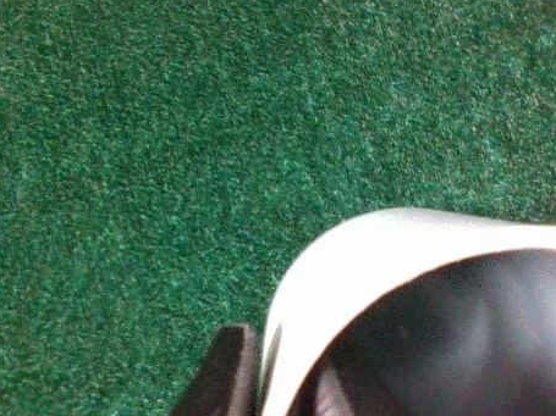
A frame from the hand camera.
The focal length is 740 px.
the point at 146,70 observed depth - 0.215 meters
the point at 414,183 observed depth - 0.205 meters
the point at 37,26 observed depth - 0.219 meters
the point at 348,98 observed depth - 0.208 meters
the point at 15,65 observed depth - 0.219 meters
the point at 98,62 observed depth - 0.217 meters
